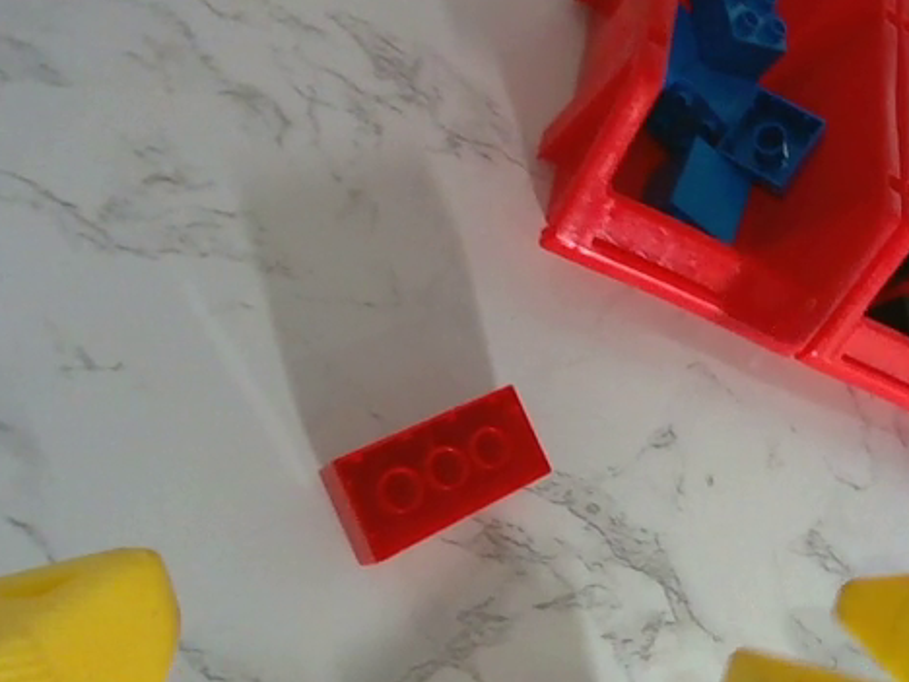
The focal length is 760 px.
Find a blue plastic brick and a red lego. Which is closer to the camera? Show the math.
Blue plastic brick: pixel (740, 34), depth ≈ 30.9 cm
Red lego: pixel (401, 490), depth ≈ 22.2 cm
Depths: 22.2 < 30.9
Closer: red lego
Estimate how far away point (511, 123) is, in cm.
30.7
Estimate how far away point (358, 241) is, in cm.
26.0
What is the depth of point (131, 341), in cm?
21.7
